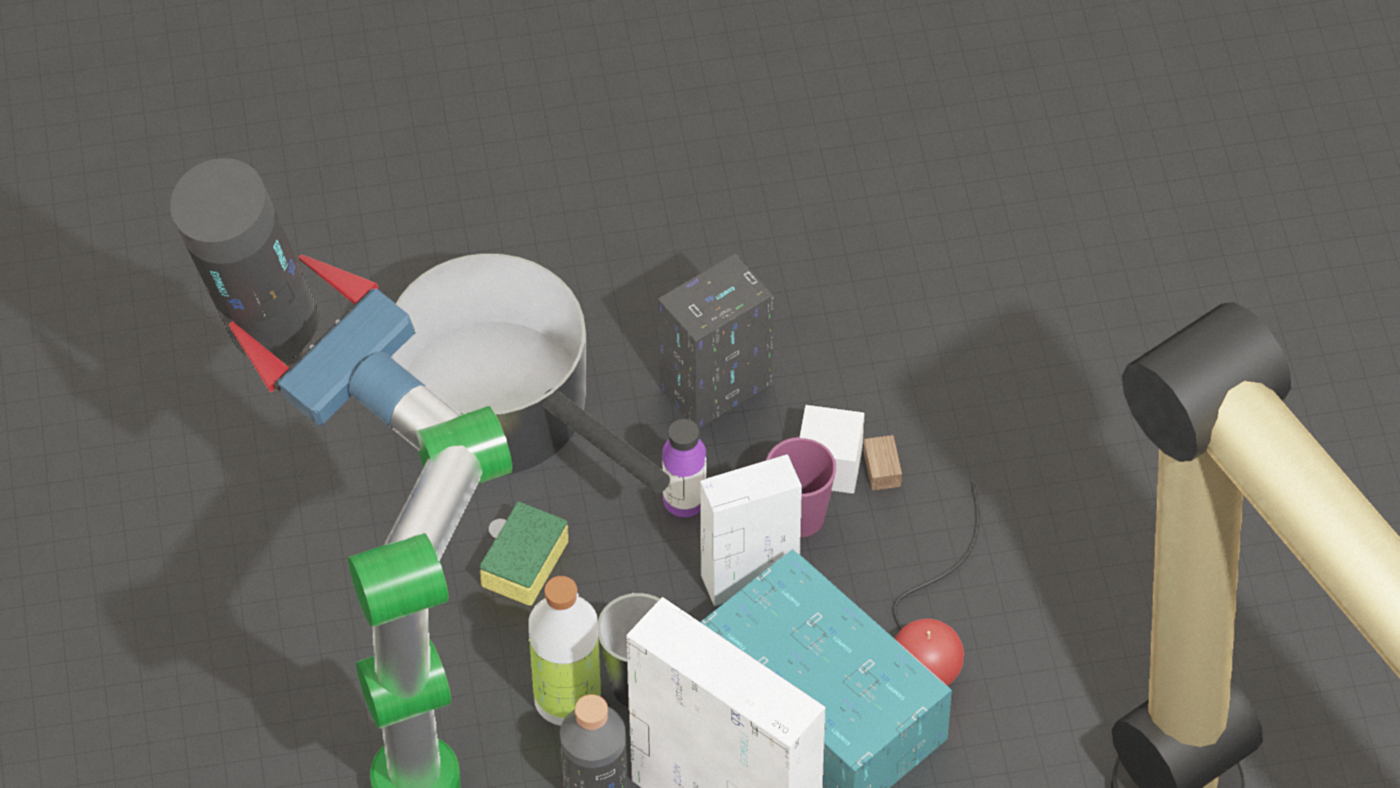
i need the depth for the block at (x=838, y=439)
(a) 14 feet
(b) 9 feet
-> (a) 14 feet
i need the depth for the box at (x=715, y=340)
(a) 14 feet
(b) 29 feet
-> (a) 14 feet
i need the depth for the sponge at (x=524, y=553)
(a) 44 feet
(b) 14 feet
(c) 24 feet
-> (b) 14 feet
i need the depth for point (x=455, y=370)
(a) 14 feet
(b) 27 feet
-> (a) 14 feet
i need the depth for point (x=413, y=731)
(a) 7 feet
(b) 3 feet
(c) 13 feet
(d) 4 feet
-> (c) 13 feet
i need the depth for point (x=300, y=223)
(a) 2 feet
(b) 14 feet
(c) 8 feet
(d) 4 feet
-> (b) 14 feet
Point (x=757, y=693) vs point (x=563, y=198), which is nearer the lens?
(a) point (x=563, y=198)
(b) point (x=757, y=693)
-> (b) point (x=757, y=693)
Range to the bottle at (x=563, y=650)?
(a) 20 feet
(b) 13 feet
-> (b) 13 feet
